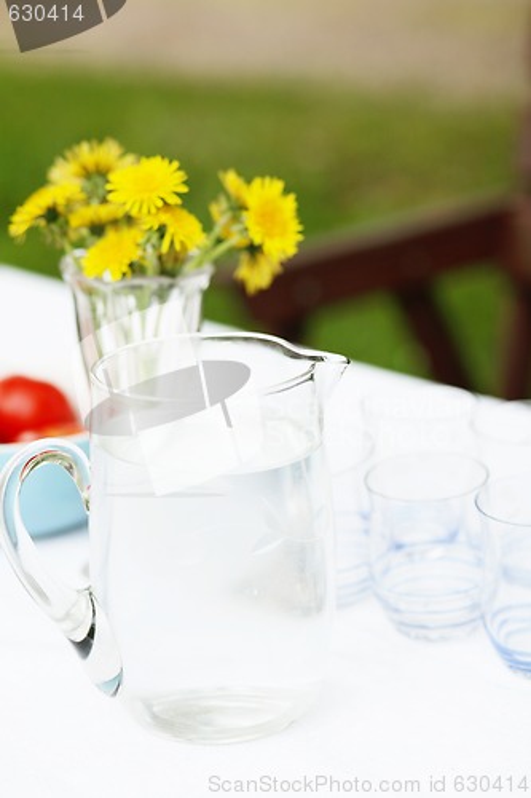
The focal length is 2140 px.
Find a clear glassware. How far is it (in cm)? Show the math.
Pixel: (428, 543)
Endpoints: (420, 454), (434, 639)
Apparent size = √((434 − 420)² + (639 − 454)²) = 186 px
True size ≈ 9.9 cm
Distance = focal length × true size / apparent size = 2140 × 9.9 / 186 = 113.9 cm
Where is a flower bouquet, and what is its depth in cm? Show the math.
Pixel: (150, 238)
Endpoints: (10, 232), (297, 241)
Apparent size = √((297 − 10)² + (241 − 232)²) = 287 px
True size ≈ 15.8 cm
Distance = focal length × true size / apparent size = 2140 × 15.8 / 287 = 117.8 cm
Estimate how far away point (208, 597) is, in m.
0.98
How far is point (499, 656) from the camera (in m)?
1.07
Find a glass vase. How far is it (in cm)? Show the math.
Pixel: (133, 308)
Endpoints: (75, 315), (201, 299)
Apparent size = √((201 − 75)² + (315 − 299)²) = 127 px
True size ≈ 7.0 cm
Distance = focal length × true size / apparent size = 2140 × 7.0 / 127 = 118.0 cm
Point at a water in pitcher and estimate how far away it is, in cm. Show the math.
Pixel: (216, 589)
Endpoints: (212, 739), (222, 474)
Apparent size = √((222 − 212)² + (739 − 474)²) = 265 px
True size ≈ 12.3 cm
Distance = focal length × true size / apparent size = 2140 × 12.3 / 265 = 99.3 cm
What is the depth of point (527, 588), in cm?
106.6
